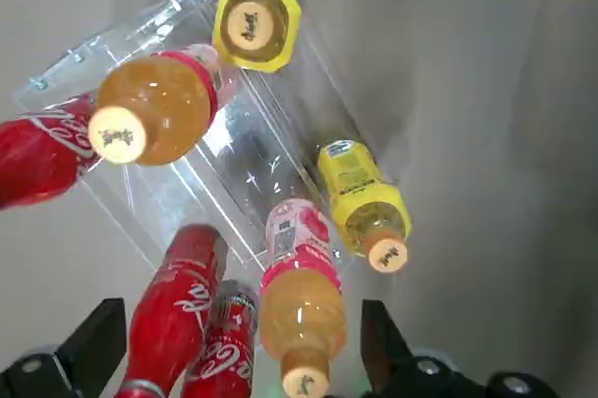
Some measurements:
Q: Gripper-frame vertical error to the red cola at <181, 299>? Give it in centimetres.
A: down 4.6cm
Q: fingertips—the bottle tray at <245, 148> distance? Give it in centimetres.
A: 35.3cm
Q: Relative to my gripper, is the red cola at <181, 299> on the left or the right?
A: left
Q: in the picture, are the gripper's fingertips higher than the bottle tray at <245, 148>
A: no
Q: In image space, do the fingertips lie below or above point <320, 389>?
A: above
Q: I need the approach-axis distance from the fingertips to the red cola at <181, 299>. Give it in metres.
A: 0.108m
